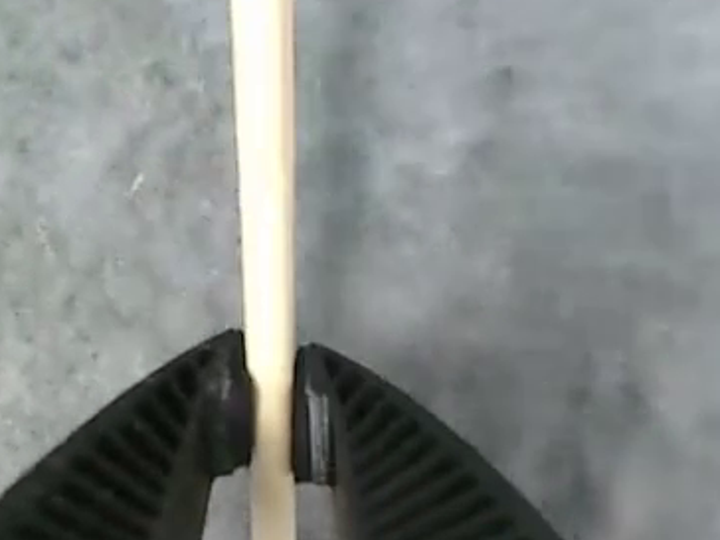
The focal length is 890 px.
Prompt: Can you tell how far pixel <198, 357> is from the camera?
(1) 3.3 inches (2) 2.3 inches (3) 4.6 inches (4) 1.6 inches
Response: 3

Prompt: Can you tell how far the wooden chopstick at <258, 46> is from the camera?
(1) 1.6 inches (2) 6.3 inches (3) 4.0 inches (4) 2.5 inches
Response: 3

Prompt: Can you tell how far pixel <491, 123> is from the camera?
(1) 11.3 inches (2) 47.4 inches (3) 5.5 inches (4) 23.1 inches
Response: 3

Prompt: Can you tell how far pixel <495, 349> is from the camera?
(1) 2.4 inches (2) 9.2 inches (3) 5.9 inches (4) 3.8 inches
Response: 3

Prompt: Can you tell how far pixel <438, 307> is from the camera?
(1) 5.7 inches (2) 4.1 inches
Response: 1

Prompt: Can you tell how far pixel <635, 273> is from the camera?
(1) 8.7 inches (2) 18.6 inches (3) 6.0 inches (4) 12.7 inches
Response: 3

